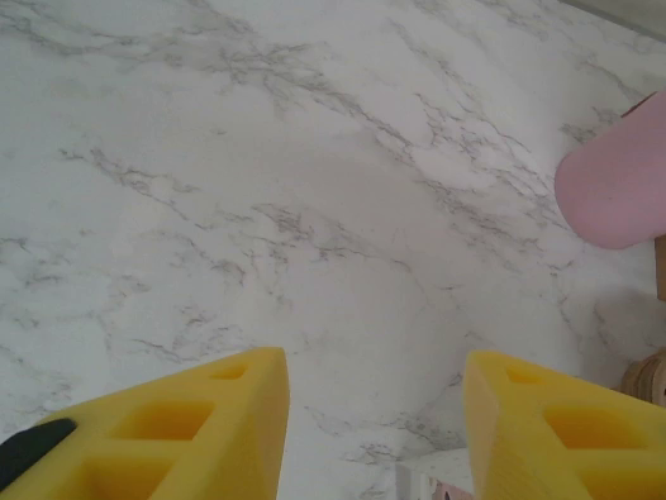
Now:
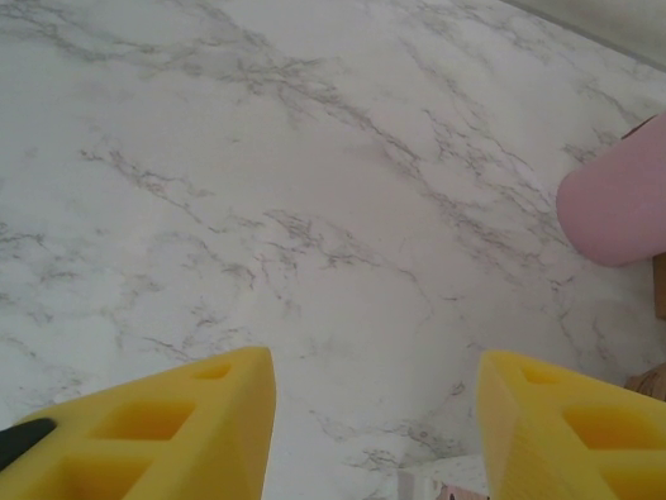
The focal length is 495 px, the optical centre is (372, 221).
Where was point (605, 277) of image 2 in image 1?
[606, 260]
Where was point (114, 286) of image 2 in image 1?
[101, 288]
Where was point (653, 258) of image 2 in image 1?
[655, 240]
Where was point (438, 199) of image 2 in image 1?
[432, 186]
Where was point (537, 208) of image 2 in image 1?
[535, 191]
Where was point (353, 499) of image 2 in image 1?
[351, 494]
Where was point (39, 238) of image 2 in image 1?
[22, 242]
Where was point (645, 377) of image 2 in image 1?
[646, 363]
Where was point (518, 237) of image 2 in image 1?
[515, 222]
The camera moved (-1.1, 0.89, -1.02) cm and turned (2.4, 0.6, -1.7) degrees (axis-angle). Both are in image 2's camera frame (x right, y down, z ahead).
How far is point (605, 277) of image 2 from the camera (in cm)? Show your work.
In image 1: (606, 260)
Lens distortion: small
Without the rotation = (606, 260) rotated by (-2.4, -0.6, 1.7) degrees = (599, 288)
Parallax in y = 288 - 277 = 11 px
Pixels from centre = 288 - 221 = 67 px
Depth = (focal length · move down - pixels from centre · move ahead) / parallax = (495 · 0.89 - 67 · (-1.02)) / 11 = (440.55 - (-68.34)) / 11 = 508.89 / 11 = 46.3 cm
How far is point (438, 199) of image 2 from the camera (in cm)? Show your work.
In image 1: (432, 186)
Lens distortion: small
Without the rotation = (432, 186) rotated by (-2.4, -0.6, 1.7) degrees = (427, 209)
Parallax in x = 427 - 438 = -11 px
Pixels from centre = 427 - 372 = 55 px
Depth = (focal length · move right - pixels from centre · move ahead) / parallax = (495 · (-1.1) - 55 · (-1.02)) / (-11) = (-544.5 - (-56.1)) / (-11) = -488.4 / (-11) = 44.4 cm
